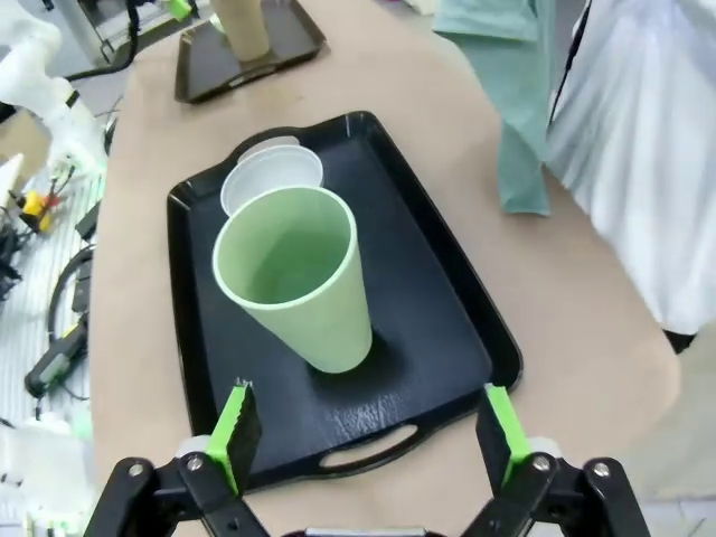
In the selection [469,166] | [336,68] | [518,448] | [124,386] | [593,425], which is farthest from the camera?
[336,68]

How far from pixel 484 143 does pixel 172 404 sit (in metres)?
0.47

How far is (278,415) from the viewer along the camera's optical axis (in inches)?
13.50

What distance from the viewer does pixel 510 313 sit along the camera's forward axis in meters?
0.36

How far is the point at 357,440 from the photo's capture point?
322 mm

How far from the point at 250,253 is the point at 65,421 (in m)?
0.54

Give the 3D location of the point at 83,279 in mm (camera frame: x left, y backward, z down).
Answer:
(540, -653, 2)

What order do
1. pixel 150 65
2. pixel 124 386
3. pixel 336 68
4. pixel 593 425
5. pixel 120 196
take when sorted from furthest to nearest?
pixel 150 65
pixel 336 68
pixel 120 196
pixel 124 386
pixel 593 425

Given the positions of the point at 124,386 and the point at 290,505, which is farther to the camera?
the point at 124,386

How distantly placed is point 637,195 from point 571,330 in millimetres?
153

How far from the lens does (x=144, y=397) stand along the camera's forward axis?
373 millimetres

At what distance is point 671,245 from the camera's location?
1.027 ft

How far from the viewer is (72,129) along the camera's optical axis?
0.76 m

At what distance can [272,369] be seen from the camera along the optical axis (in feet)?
1.20

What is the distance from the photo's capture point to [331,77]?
59.6 cm

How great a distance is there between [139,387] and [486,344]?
35.6 centimetres

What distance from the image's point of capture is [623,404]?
297 mm

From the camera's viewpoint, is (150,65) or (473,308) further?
(150,65)

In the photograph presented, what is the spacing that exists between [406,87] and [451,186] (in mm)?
210

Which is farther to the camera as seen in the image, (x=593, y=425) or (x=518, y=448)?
(x=593, y=425)

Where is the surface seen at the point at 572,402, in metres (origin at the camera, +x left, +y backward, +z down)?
(-0.181, -0.309, 0.107)

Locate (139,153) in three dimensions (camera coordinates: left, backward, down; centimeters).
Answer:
(37.9, -59.3, -21.0)
